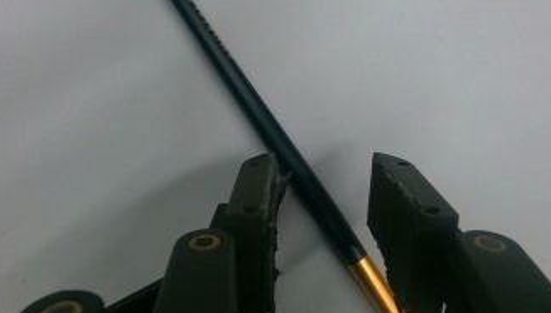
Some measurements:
[INFO] the surface at 169,142 depth estimate: 0.116 m
[INFO] real distance the paintbrush at pixel 272,132 to the surface at 169,142: 0.032 m
[INFO] Euclidean the surface at 457,166–the surface at 240,202: 0.086 m
[INFO] distance camera to the paintbrush at pixel 272,132: 0.115 m
[INFO] the surface at 181,51 or the surface at 240,202 in front: the surface at 240,202
[INFO] distance from camera to the surface at 247,78: 0.117 m
